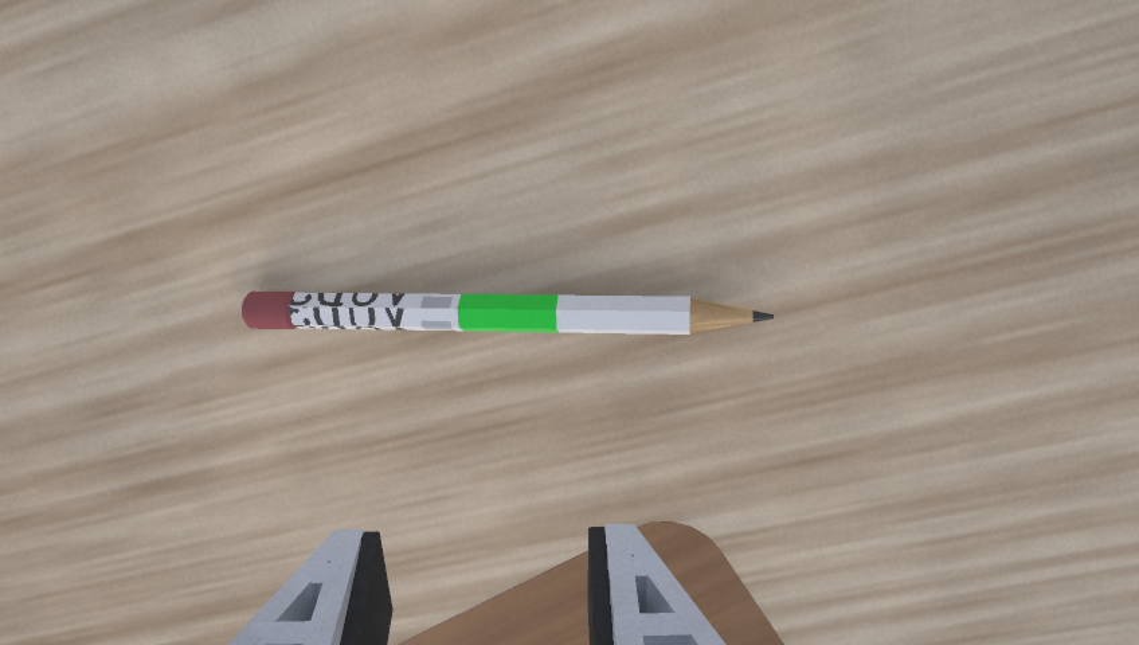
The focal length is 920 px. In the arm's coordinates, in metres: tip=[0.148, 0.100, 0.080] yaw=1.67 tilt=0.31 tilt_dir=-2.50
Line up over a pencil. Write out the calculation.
Pencil: pixel (490, 312)
Spot straight below the gripper: (565, 367)
Gap right in the picture ≈ -0.015 m
Gap up in the picture ≈ 0.015 m
Picture right, in the arm's axes = (cos(yaw), sin(yaw)) = (cos(1.67), sin(1.67)) = (-0.099, 0.995)
Picture up, in the arm's axes = (-sin(yaw), cos(yaw)) = (-0.995, -0.099)
Move = gap right × picture right + gap up × picture up = -0.015 × (-0.099, 0.995) + 0.015 × (-0.995, -0.099) = (-0.013, -0.016) m
Target = tip + move = (0.148, 0.100) + (-0.013, -0.016) = (0.135, 0.084) m
Distance to move = √((-0.013)² + (-0.016)²) = 0.021 m
Already lined up (within 0.02 m)? 0.021 ≥ 0.02, so no
